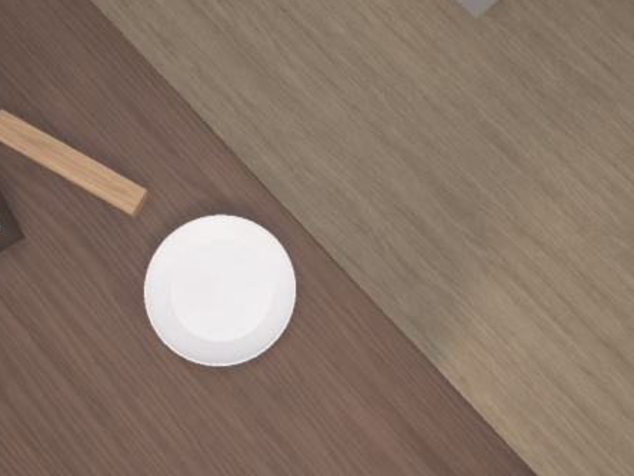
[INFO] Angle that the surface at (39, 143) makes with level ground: 0°
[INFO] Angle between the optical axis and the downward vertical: 13°
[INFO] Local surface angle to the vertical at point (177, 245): 60°
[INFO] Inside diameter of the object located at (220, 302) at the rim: 6in
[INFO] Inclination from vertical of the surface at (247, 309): 90°
